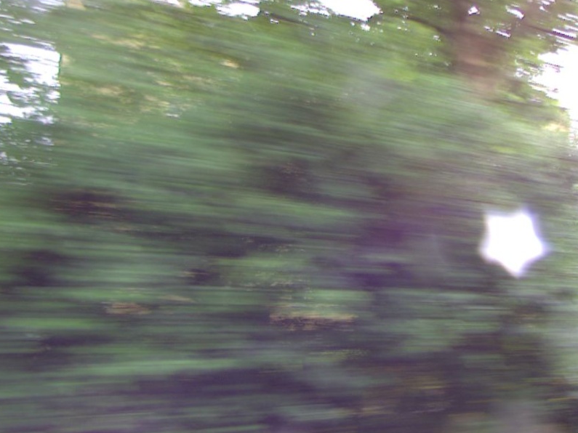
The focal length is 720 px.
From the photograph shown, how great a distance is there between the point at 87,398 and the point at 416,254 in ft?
8.90

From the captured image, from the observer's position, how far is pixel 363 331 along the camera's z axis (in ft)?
17.2

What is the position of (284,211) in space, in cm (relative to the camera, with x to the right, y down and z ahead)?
(-3, -3, 460)

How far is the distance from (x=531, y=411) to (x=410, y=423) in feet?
4.26

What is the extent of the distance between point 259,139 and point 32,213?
148 cm

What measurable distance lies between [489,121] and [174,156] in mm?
2552

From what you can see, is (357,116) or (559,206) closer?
(357,116)

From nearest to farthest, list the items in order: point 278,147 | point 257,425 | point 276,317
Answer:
point 278,147 → point 276,317 → point 257,425

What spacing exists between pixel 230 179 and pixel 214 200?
0.28 metres

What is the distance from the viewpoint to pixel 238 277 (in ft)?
15.0

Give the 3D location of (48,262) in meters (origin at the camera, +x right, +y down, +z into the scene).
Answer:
(-1.69, 0.32, 5.06)

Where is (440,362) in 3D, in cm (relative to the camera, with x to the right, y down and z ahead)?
(139, 129, 644)

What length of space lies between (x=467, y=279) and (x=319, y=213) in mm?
2043

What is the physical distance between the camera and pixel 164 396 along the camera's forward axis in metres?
4.27

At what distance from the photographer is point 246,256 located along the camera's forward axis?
4819 millimetres

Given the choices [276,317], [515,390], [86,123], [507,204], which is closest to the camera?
[86,123]

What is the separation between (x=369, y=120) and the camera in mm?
5396

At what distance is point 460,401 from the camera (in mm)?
6497

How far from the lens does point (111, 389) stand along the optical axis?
163 inches

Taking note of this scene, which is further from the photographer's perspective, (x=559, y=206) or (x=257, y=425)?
(x=559, y=206)

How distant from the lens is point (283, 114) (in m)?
4.71

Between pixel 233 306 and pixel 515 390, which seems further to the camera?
pixel 515 390

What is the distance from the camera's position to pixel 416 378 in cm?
685
